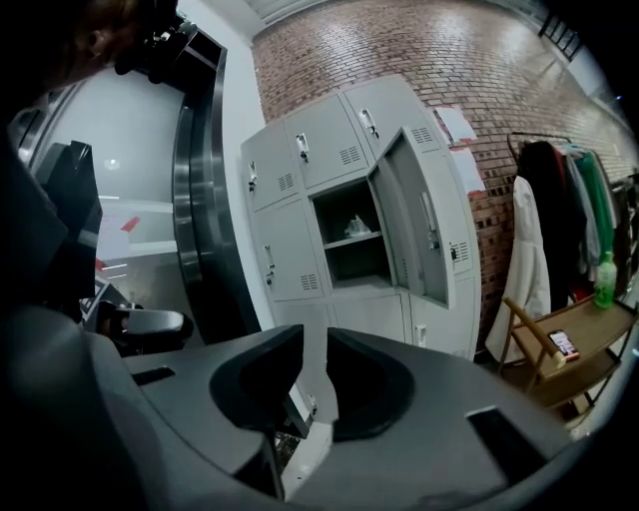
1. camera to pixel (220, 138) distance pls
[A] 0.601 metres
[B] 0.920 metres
A
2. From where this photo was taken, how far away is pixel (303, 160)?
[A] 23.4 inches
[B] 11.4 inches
A
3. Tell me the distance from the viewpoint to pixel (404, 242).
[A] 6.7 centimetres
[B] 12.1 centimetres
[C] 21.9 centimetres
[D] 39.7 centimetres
D
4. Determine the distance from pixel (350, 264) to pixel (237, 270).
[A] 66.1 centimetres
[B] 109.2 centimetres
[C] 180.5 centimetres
A
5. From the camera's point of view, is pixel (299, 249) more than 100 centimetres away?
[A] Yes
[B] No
B
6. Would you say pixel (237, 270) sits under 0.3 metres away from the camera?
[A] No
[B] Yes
A
